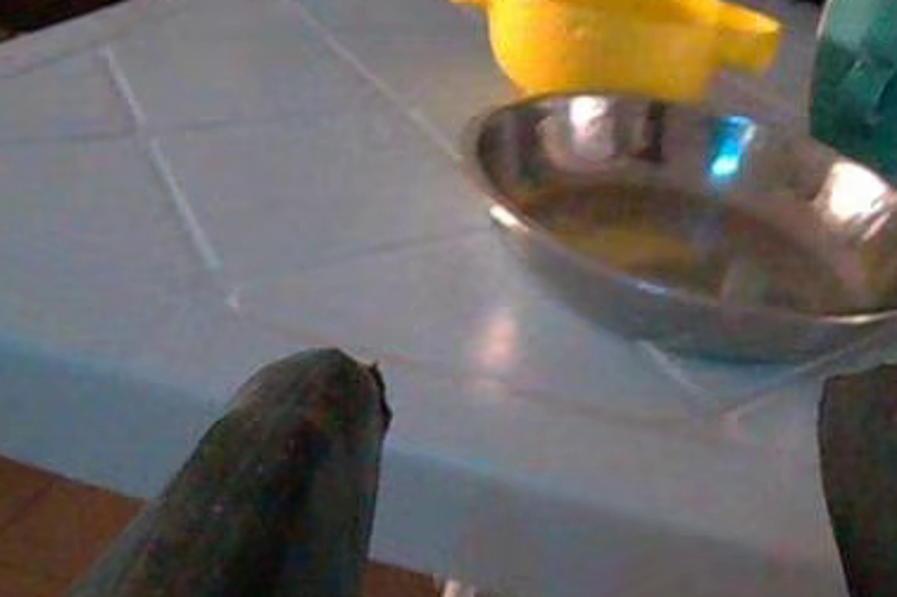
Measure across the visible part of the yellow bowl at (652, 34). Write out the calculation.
Real span ≈ 11.8 cm
Endpoints: (489, 19), (775, 46)
Apparent span = √((775 − 489)² + (46 − 19)²) = 287 px
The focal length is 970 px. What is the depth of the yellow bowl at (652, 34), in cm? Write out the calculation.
Distance = focal length × real span / apparent span = 970 × 11.8 / 287 = 39.9 cm
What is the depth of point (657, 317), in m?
0.271
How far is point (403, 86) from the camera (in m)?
0.433
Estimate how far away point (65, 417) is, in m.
0.240
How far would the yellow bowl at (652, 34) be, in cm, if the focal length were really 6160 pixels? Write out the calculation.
Distance = focal length × real span / apparent span = 6160 × 11.8 / 287 = 253.3 cm
